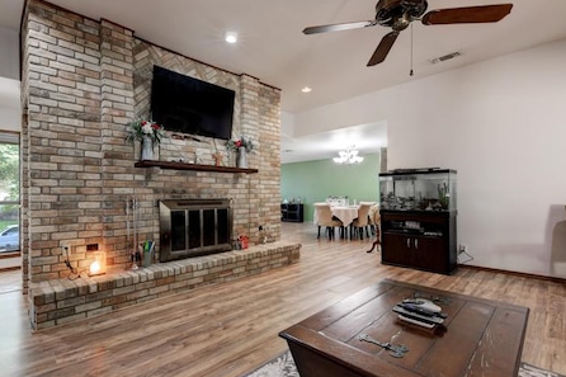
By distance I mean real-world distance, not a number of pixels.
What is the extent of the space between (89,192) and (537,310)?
4714 mm

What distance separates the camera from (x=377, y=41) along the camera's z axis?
151 inches

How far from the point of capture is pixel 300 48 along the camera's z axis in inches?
153

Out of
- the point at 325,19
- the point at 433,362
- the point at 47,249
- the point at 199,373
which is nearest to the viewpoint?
the point at 433,362

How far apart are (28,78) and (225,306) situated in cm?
297

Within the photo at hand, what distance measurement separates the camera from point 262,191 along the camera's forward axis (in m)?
4.94

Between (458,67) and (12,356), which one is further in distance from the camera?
(458,67)

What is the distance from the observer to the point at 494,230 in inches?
185

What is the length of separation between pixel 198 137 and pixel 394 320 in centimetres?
331

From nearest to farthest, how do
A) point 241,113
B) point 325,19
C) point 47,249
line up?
point 47,249 < point 325,19 < point 241,113

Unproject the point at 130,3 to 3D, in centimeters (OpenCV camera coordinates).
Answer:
(-154, -184, 275)

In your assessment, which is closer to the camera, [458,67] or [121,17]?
[121,17]

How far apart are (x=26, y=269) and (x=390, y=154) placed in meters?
5.75

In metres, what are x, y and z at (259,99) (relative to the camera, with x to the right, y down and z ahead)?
(-0.45, -1.52, 5.02)

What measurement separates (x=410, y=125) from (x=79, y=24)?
5.03 metres

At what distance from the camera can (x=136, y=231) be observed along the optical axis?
323 centimetres

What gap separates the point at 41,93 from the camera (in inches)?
101

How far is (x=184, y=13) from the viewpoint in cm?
297

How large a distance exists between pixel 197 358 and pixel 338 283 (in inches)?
89.3

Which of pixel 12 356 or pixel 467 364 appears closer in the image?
pixel 467 364

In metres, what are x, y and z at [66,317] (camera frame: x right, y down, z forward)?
(-1.97, 1.17, 2.39)

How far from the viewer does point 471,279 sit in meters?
4.28

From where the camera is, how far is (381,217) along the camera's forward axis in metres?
5.06
